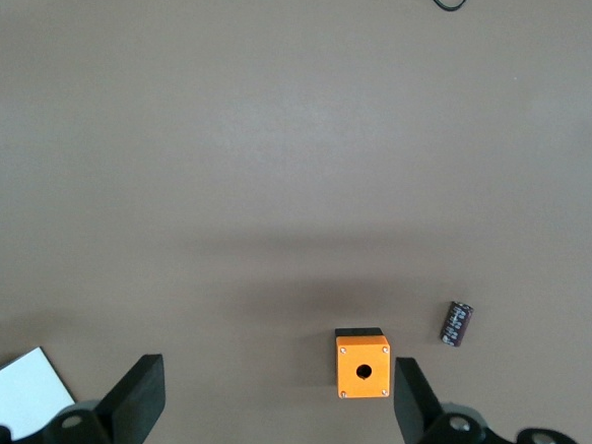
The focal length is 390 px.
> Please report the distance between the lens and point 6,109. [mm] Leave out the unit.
568
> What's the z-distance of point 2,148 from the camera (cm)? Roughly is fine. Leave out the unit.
57
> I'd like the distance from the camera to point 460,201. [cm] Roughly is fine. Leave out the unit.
57
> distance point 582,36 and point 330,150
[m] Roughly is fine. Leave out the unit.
0.39
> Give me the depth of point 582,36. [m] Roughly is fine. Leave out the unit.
0.54
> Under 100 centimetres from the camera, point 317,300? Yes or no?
yes
